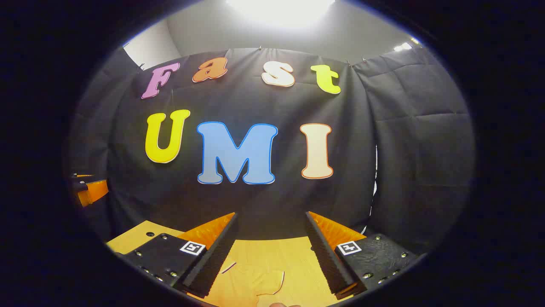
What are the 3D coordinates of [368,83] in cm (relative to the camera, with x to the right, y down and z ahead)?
(64.8, -56.7, 62.7)

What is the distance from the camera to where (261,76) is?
596 millimetres

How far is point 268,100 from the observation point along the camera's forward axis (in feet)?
1.97

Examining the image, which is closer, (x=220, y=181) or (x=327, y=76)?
(x=220, y=181)

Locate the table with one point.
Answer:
(128, 240)

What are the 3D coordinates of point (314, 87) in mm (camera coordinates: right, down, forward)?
(224, -432, 639)

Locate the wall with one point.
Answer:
(417, 170)

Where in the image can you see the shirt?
(251, 283)

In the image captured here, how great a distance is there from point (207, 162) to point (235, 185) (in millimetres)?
166

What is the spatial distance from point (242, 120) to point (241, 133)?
0.07 meters

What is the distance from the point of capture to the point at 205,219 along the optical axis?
1.779 feet

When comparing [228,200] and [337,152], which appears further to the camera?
[337,152]

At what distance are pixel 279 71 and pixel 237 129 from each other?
1.414ft

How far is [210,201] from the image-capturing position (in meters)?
0.55

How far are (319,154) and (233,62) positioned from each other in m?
0.75

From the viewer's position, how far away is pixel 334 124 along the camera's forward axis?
0.65 m

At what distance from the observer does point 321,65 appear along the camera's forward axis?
65.3cm

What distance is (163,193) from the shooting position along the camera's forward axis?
49.1cm

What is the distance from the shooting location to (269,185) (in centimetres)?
59.1
